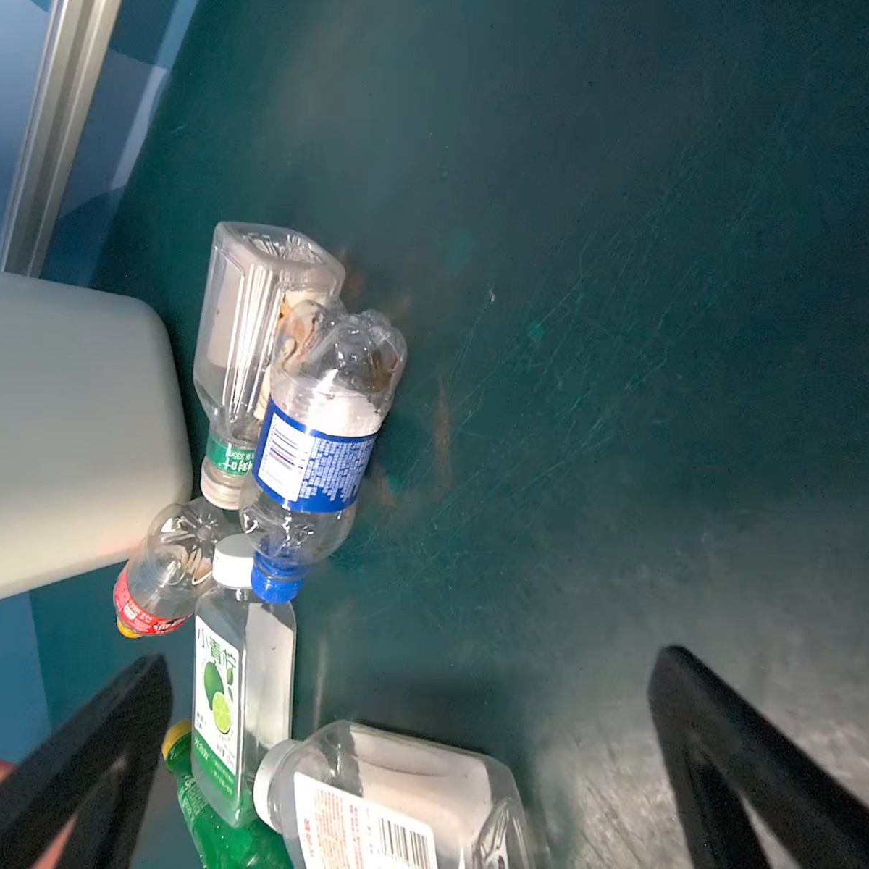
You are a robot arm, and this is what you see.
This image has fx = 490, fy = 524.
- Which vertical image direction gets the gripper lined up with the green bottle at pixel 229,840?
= down
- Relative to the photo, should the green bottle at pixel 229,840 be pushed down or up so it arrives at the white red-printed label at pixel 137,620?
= up
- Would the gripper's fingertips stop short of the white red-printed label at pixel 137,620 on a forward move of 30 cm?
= No.
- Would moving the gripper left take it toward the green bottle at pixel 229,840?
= Yes.
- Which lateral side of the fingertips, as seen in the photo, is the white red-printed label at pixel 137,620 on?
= left
